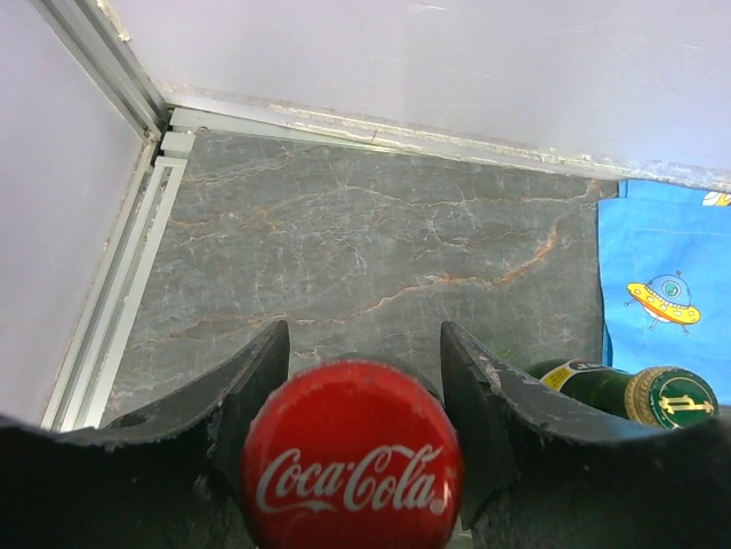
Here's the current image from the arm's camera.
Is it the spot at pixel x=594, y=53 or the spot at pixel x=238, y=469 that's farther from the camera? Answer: the spot at pixel x=594, y=53
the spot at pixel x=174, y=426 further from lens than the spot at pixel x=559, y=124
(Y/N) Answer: N
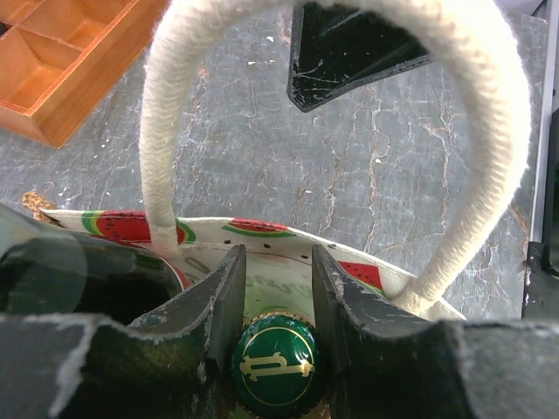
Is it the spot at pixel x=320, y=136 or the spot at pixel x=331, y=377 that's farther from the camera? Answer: the spot at pixel x=320, y=136
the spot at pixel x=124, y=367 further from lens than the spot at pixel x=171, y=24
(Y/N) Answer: N
